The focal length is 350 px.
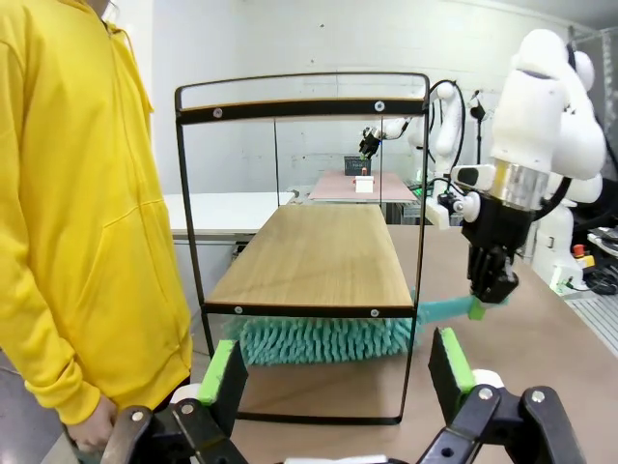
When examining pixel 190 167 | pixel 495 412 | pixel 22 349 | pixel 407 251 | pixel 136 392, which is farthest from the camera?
pixel 190 167

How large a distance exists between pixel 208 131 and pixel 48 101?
89.63 inches

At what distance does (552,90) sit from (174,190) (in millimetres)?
2018

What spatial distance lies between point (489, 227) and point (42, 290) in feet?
1.869

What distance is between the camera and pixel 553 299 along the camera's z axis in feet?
1.962

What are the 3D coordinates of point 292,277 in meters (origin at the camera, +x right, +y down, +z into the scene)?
(-0.026, 0.030, 0.369)

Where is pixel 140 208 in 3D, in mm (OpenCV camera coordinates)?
(-294, -69, 530)

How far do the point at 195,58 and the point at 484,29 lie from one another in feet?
9.169

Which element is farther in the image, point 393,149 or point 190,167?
point 393,149

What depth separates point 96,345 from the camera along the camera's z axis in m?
0.414

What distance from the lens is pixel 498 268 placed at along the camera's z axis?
1.280 feet

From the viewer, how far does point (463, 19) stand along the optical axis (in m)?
2.757

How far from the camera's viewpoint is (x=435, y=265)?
0.787m

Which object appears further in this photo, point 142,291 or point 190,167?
point 190,167

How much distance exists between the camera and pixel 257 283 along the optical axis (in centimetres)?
35.8

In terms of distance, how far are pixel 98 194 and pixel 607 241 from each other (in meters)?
1.482

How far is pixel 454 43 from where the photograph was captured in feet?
9.388

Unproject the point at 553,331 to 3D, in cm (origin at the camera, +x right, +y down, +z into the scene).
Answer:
(41.2, 14.1, 49.6)

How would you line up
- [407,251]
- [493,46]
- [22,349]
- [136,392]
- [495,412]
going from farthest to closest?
[493,46] → [407,251] → [136,392] → [22,349] → [495,412]

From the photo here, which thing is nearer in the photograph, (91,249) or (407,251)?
(91,249)

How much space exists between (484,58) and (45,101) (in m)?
3.705

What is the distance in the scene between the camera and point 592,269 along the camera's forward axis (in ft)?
2.980

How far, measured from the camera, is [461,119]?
1.724 metres
